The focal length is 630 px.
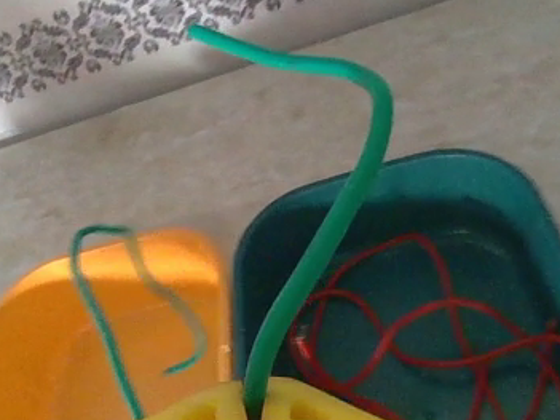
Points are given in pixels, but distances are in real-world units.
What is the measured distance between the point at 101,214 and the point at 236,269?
0.674 ft

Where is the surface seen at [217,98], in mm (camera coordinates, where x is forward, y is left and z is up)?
(553, 56, 99)

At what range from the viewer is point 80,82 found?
23.06 inches

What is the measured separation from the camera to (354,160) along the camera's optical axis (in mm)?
459

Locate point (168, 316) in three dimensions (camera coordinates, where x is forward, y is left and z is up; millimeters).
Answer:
(417, 74, -71)

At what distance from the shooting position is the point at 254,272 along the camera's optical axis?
35.8 centimetres

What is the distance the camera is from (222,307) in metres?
0.334

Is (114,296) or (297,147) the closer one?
(114,296)

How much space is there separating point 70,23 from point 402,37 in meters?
0.289

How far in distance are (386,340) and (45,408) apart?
222mm

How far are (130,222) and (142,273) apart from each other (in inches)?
3.90

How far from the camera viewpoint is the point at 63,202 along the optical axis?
534 millimetres

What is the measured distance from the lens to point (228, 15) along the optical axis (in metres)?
0.547

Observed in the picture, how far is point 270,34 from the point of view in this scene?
0.564 meters

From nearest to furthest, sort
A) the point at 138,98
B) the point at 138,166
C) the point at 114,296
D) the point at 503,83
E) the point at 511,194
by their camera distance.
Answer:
the point at 511,194 < the point at 114,296 < the point at 503,83 < the point at 138,166 < the point at 138,98

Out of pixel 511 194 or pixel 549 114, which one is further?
pixel 549 114

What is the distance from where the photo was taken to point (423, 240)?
1.272ft

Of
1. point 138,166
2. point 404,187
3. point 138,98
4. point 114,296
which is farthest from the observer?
point 138,98

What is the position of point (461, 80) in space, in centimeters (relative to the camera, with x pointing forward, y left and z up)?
(47.3, -13.6, 9.7)

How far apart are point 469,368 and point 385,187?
0.352 ft

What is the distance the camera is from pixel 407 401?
339 mm

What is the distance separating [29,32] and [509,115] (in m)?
0.407
